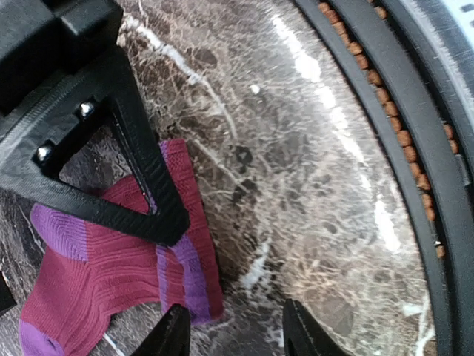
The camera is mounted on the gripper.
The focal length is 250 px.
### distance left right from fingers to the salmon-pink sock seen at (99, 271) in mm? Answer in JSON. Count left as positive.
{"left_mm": 82}

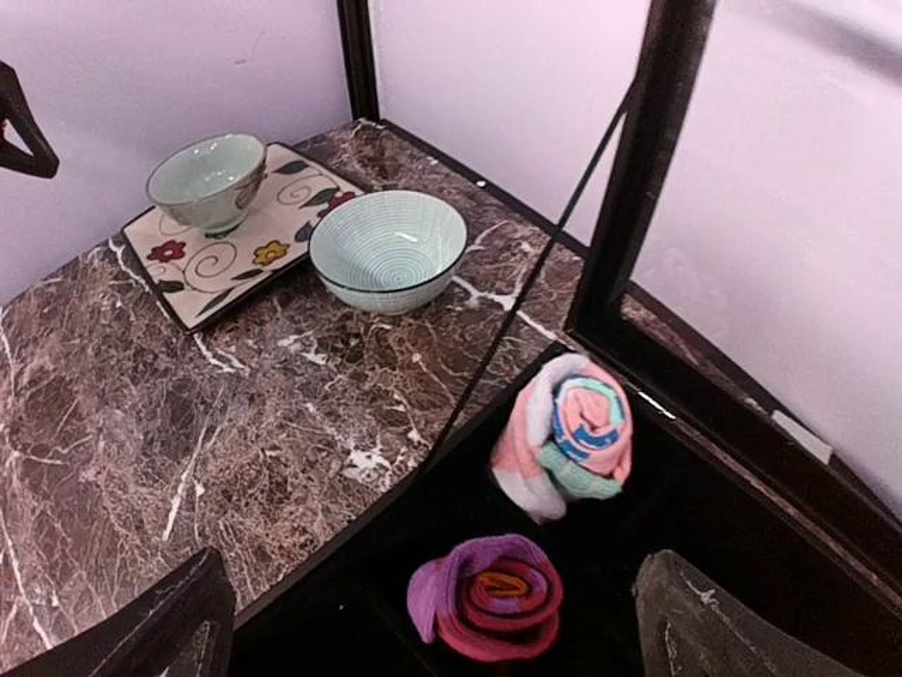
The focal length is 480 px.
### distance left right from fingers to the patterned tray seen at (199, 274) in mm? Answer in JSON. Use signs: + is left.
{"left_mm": 211}

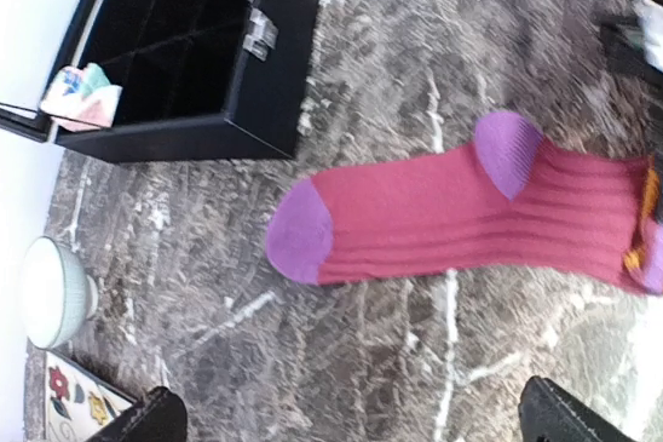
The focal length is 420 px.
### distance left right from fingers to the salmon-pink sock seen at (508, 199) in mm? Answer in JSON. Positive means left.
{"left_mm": -90}

